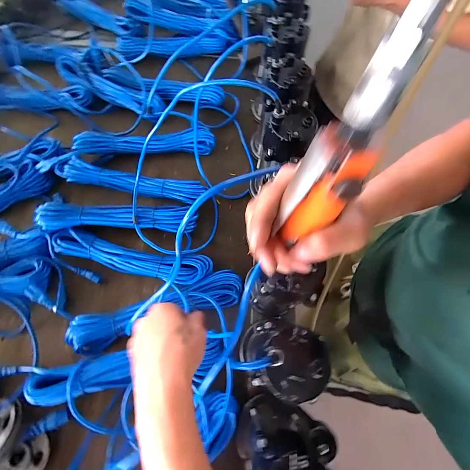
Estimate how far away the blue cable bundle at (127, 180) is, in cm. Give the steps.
Endpoints: (63, 167), (201, 194)
Actual size ≈ 34.9 cm
Apparent size = √((201 - 63)² + (194 - 167)²) = 141 px
Focal length ≈ 260 px
Depth = focal length × actual size / apparent size = 260 × 34.9 / 141 = 64.4 cm
